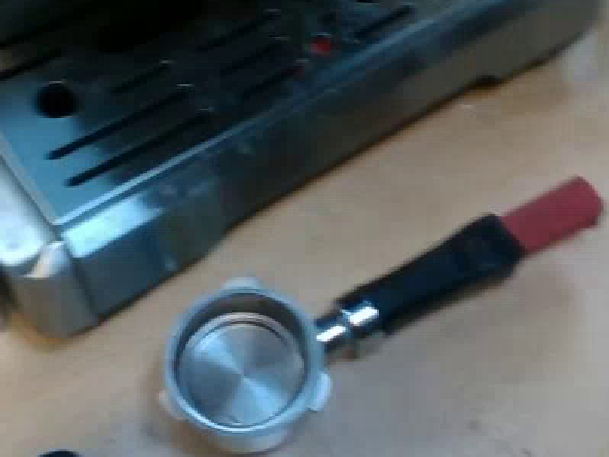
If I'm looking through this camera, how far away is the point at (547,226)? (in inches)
Approximately 15.8 in

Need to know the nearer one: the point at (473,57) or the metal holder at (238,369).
The metal holder at (238,369)

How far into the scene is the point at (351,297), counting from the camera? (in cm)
Approximately 38.2 cm

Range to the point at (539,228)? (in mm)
Approximately 402 mm

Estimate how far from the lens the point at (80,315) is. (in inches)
Approximately 14.3 in

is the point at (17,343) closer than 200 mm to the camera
No

